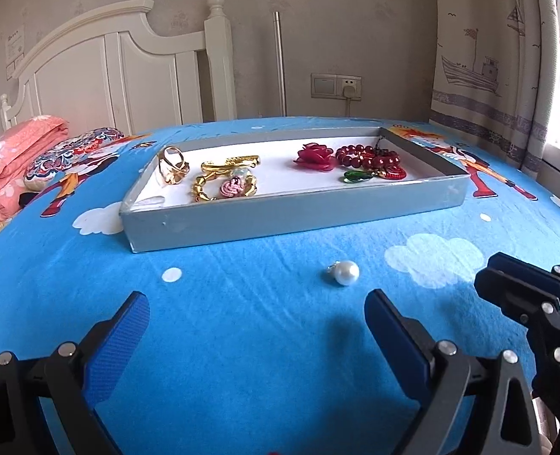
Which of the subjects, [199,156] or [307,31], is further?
[307,31]

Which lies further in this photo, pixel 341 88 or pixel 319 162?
pixel 341 88

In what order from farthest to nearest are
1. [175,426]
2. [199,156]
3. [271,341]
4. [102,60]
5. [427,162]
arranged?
[102,60]
[199,156]
[427,162]
[271,341]
[175,426]

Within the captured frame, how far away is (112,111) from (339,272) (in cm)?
111.4

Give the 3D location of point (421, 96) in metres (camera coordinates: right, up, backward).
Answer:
(0.523, 0.465, -0.766)

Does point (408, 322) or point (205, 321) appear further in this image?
point (205, 321)

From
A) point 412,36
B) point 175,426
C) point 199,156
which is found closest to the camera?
point 175,426

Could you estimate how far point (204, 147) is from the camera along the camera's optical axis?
0.978 ft

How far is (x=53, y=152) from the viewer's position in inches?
21.70

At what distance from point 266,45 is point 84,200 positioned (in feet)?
2.582

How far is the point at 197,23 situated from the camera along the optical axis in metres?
0.691

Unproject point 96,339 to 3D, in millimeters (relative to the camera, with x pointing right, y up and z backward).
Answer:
(-61, -39, -67)

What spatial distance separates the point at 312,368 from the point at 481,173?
367 millimetres

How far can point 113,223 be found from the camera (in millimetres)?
199

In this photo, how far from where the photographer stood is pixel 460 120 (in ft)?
1.693

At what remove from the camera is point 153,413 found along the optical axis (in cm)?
7.8

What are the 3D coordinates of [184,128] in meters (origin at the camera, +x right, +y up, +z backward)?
(-0.187, 0.197, -0.471)

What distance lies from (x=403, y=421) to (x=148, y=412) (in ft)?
0.337

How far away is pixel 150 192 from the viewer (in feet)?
0.701

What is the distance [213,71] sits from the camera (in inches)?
28.99

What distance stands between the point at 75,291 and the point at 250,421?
13.6cm

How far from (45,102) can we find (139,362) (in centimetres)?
147.0

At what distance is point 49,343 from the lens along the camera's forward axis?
9.4 cm
